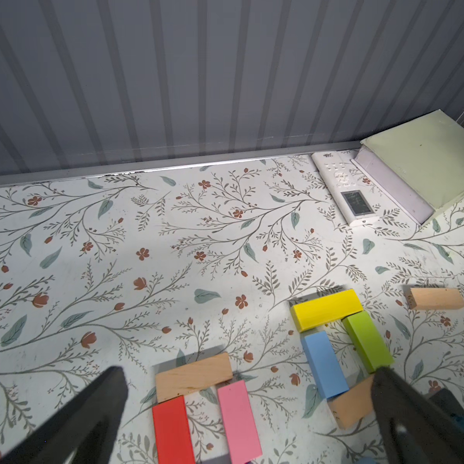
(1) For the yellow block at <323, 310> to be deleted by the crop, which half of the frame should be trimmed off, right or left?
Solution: right
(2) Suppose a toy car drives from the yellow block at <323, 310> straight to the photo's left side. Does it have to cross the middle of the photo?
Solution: yes
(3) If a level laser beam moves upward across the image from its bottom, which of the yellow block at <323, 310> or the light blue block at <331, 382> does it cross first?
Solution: the light blue block
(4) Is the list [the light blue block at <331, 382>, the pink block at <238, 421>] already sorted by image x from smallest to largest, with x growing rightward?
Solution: no
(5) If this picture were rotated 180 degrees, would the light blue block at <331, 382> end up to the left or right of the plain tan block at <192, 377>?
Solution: left
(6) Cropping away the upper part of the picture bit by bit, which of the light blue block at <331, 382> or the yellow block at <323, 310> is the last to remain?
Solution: the light blue block
